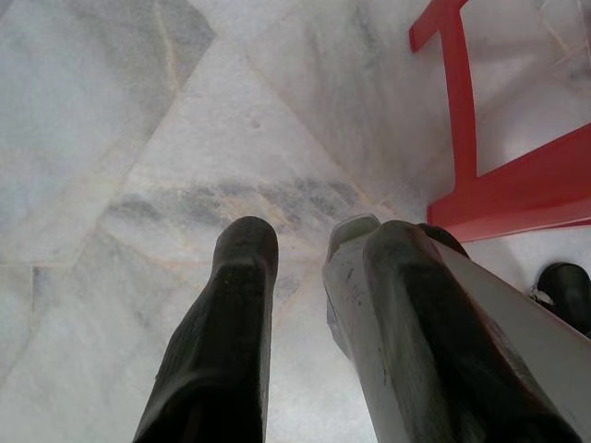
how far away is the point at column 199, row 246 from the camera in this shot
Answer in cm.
I'd estimate 55.4 cm.
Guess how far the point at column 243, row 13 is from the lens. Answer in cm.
Close to 54.7 cm.
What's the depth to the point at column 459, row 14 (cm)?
About 40.3 cm from the camera.
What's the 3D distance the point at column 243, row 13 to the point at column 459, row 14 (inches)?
Approximately 12.1 in.
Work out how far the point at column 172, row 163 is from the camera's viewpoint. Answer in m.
I'd say 0.555 m.
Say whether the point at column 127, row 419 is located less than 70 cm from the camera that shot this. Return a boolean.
true
